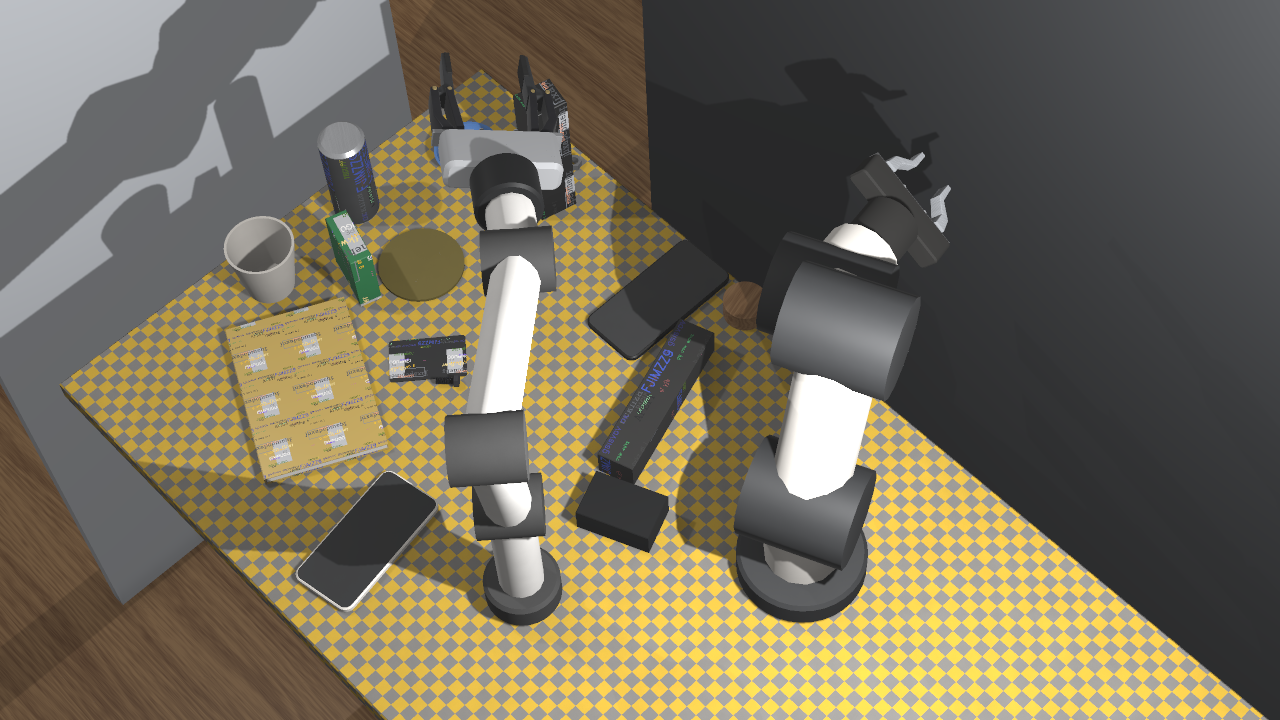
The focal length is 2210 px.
Depth to the phone @ <658, 300>, please. (in metres) Digits only. -> 2.48
Tell me if the can @ <348, 171> is nearer to the camera than 4 meters. Yes or no? -> Yes.
What's the camera depth reading for the book @ <305, 390>? (in metres) Digits only. -> 2.43
How far back from the lens is the cylinder @ <741, 305>? (in metres) Digits only. -> 2.45
what is distance between the can @ <348, 171> and the cylinder @ <741, 305>
(in metres) Digits only. -> 0.46
